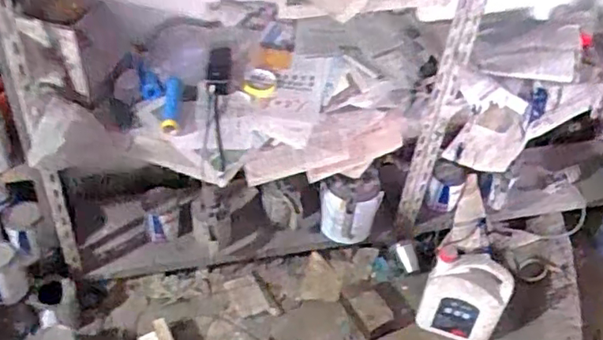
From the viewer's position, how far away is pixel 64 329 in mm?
1453

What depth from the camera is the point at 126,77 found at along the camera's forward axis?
1.27m

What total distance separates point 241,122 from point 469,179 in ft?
2.78

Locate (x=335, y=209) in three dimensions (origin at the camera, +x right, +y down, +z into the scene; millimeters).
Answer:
(99, 116, 1691)

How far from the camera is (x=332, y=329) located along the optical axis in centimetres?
165.4

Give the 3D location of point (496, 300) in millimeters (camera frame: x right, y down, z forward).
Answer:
(528, 353, 1557)

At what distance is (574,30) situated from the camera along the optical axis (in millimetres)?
1736

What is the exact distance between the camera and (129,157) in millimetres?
1334

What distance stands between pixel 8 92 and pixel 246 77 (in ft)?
1.79

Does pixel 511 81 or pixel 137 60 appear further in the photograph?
pixel 511 81

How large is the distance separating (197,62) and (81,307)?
77.9 centimetres

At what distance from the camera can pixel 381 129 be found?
1.51 metres

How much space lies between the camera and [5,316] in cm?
146.3

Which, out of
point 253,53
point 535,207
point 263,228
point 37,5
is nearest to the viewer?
point 37,5

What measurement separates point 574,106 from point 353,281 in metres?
0.82

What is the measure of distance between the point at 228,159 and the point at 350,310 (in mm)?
613

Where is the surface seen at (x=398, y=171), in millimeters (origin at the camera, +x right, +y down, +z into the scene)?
(351, 7, 2084)

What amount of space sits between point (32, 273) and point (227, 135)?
2.138ft

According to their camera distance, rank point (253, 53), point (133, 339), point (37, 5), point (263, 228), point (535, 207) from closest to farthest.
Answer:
point (37, 5) → point (253, 53) → point (133, 339) → point (263, 228) → point (535, 207)

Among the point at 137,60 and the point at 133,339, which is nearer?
the point at 137,60

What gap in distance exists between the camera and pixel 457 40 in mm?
1395

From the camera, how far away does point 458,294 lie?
62.32 inches

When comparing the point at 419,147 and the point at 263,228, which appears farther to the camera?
the point at 263,228
